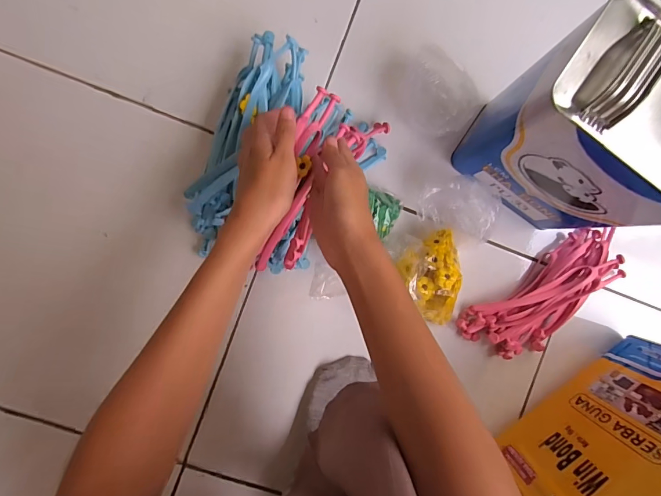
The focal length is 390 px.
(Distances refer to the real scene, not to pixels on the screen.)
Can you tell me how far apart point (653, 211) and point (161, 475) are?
1.887 feet

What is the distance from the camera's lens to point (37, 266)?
59.3cm

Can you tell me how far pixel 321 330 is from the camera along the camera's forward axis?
503 millimetres

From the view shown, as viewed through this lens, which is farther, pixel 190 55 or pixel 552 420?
pixel 190 55

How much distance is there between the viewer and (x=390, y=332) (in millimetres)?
272

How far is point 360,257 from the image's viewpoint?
29.0 cm

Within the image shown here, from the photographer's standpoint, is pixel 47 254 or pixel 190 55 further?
pixel 47 254

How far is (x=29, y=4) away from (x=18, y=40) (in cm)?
4.4

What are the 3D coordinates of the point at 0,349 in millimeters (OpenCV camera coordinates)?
(-449, 140, 595)

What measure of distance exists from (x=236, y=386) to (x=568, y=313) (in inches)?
16.99

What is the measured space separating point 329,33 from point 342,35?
15mm

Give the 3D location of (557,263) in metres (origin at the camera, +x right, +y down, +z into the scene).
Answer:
(0.292, 0.020, 0.468)

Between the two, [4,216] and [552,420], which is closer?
[552,420]

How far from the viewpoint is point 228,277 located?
1.004 feet

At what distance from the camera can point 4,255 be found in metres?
0.570

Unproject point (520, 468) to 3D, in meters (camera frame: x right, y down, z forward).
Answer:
(0.213, 0.246, 0.412)

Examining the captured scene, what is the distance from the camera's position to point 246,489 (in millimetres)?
512

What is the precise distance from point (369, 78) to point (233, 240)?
0.316 m

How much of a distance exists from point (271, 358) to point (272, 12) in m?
0.436

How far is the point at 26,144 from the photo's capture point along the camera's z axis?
54.3 centimetres

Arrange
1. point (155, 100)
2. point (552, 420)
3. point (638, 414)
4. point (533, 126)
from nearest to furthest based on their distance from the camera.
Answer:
point (533, 126), point (638, 414), point (552, 420), point (155, 100)

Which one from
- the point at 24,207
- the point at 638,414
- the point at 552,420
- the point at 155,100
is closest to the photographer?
the point at 638,414

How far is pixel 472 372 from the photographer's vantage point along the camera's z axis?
49.5cm
